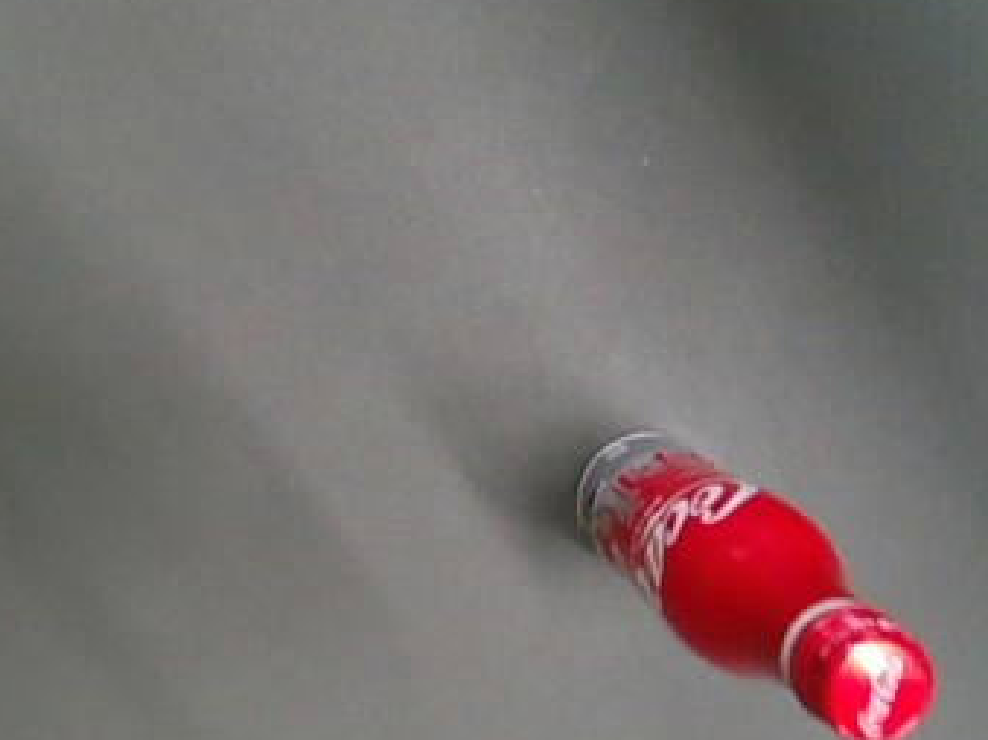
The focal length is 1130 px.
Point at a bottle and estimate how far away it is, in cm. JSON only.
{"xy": [732, 566], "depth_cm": 29.0}
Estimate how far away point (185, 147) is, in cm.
38.1
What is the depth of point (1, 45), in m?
0.369
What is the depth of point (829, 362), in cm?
42.2
